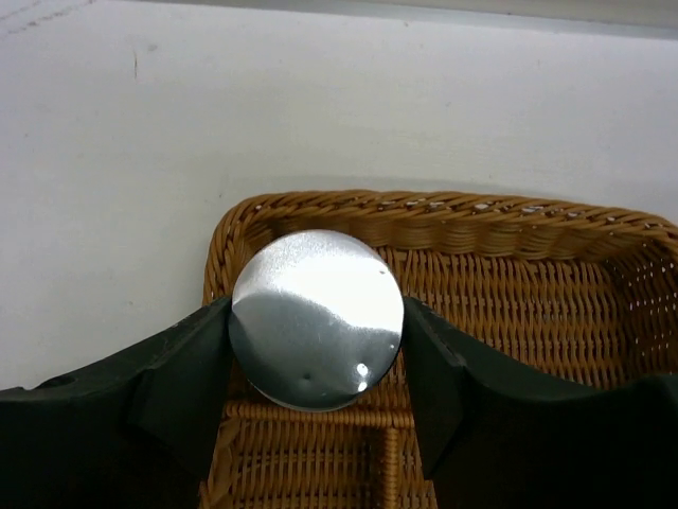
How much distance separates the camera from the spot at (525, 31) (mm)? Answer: 355 mm
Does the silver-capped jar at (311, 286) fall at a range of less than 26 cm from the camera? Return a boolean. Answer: true
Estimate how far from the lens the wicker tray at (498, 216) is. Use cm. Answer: 24.8 cm
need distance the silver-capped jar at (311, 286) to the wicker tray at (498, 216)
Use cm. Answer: 16.4 cm
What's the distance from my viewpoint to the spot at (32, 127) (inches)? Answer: 12.4 in
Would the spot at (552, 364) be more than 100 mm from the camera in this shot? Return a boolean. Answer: true
